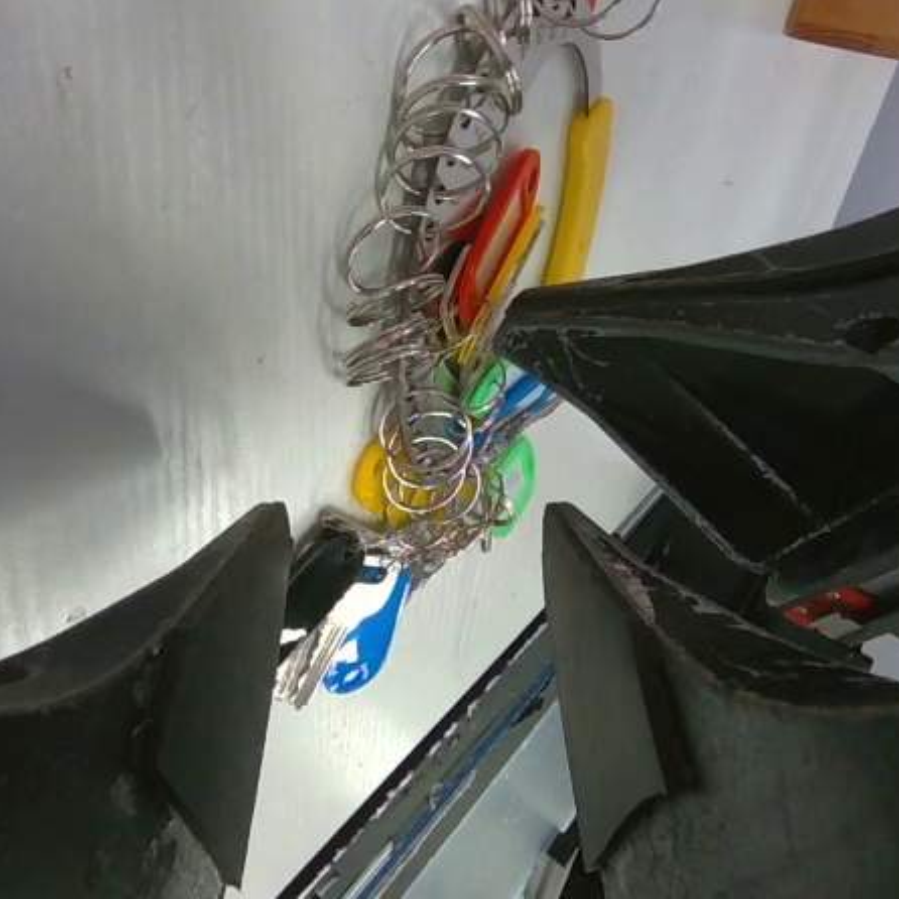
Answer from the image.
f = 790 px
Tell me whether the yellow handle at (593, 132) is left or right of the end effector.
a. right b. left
a.
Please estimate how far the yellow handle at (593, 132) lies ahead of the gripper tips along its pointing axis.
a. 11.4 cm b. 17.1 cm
a.
